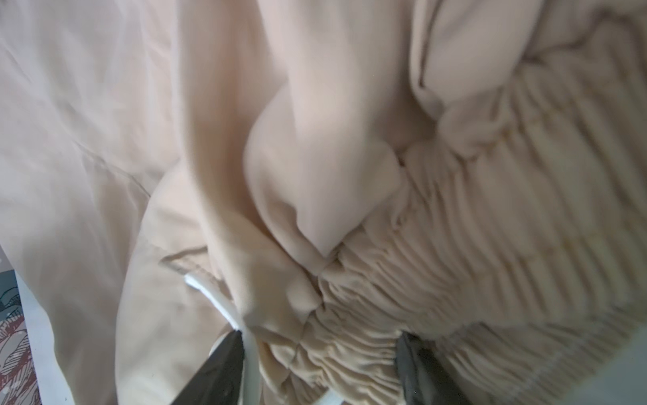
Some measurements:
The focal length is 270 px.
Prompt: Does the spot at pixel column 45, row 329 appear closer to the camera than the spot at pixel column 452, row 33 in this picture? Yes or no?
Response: No.

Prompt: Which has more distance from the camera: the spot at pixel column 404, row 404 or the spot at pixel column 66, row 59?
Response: The spot at pixel column 66, row 59.

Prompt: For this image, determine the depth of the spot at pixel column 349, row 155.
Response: Approx. 8 cm.

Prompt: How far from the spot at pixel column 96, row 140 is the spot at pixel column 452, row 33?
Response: Approx. 24 cm.

